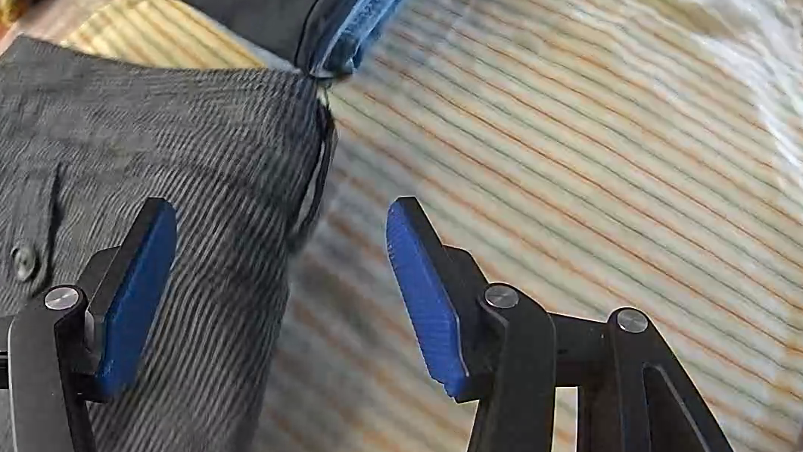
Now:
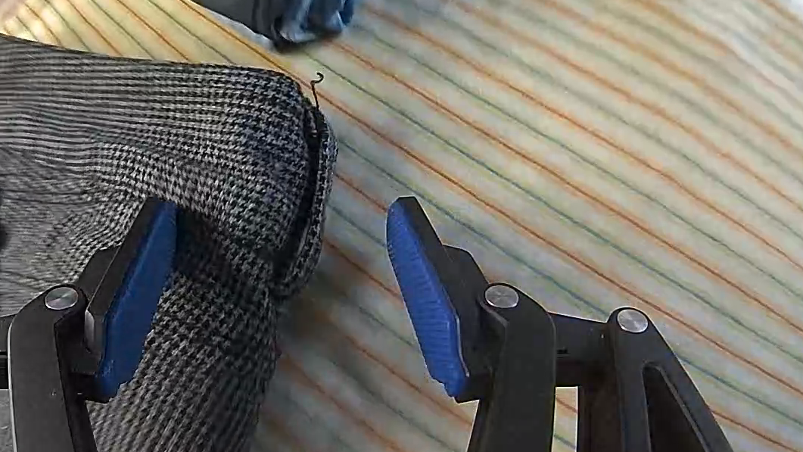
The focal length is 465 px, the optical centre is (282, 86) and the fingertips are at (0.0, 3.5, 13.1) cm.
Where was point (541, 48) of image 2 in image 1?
[504, 92]
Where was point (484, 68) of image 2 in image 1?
[460, 105]
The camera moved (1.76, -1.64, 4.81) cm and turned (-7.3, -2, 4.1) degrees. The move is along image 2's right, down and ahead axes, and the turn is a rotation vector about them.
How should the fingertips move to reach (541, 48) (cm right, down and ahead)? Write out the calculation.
Match in image 1: (504, 92)
Lens distortion: too large to triangulate
Depth by eye ≈ 13.7 cm
Right of the camera ≈ 8.6 cm
Down from the camera ≈ -1.3 cm
From the fingertips = (right, down, depth) - fingertips = (8.6, -1.3, 13.7) - (0.0, 3.5, 13.1) = (8.6, -4.8, 0.6) cm
Between the fingers? no
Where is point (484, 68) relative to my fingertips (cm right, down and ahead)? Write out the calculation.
Match in image 1: (460, 105)
Lens distortion: small
Corrected for the turn = (460, 105) rotated by (7.3, 2, -4.1) degrees = (479, 32)
Parallax in y = 32 - 68 = -36 px
Pixels from centre = 32 - 86 = -54 px
Depth = (focal length × move down - pixels from centre × move ahead) / parallax = (465 × (-1.64) - (-54) × 4.81) / (-36) = (-762.6 - (-259.74)) / (-36) = -502.86 / (-36) = 14.0 cm
Right of the camera ≈ 6.5 cm
Down from the camera ≈ -0.6 cm
From the fingertips = (right, down, depth) - fingertips = (6.5, -0.6, 14.0) - (0.0, 3.5, 13.1) = (6.5, -4.1, 0.9) cm
Between the fingers? no
